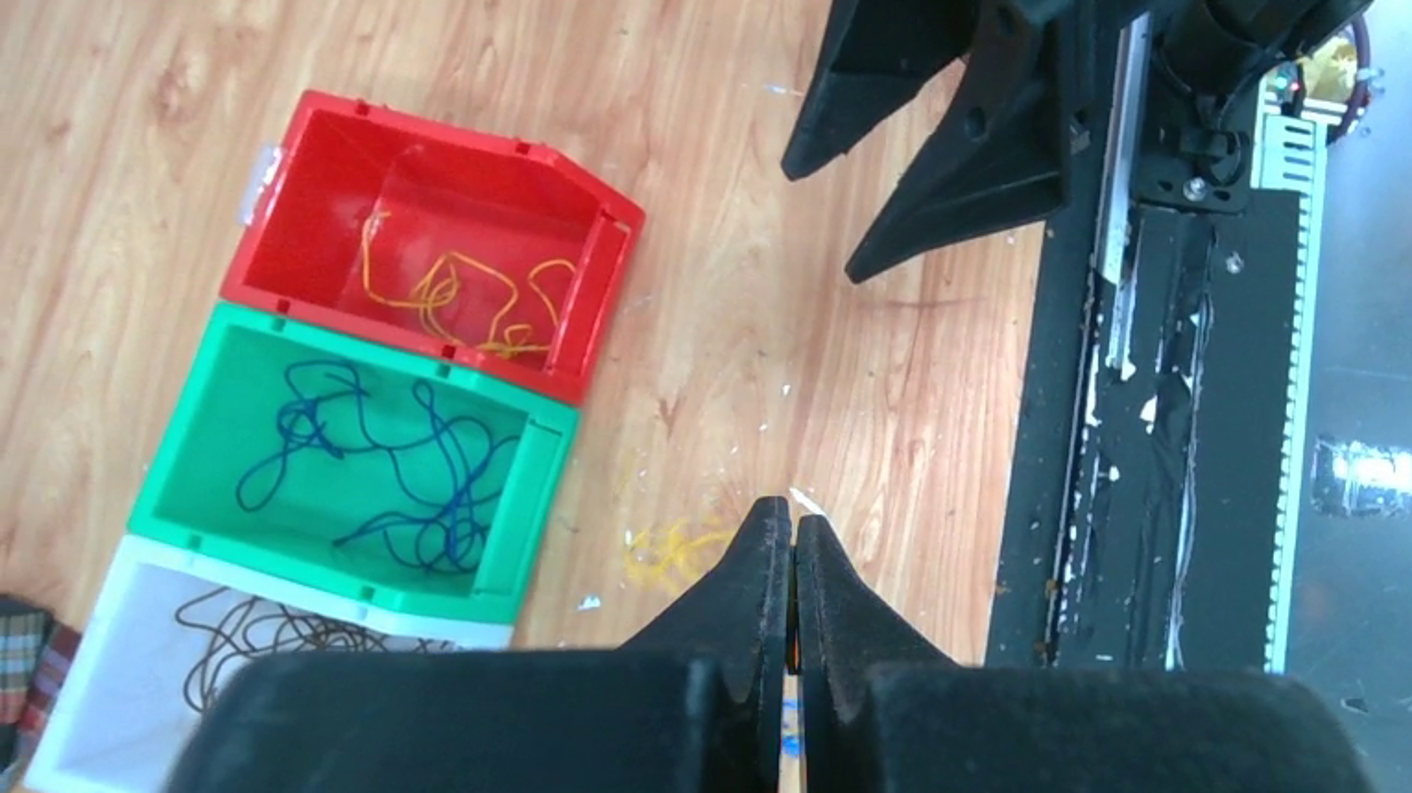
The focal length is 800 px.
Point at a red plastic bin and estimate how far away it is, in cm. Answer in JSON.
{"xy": [438, 240], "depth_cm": 47.9}
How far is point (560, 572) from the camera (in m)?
0.455
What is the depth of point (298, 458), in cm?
45.5
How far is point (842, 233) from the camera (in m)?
0.485
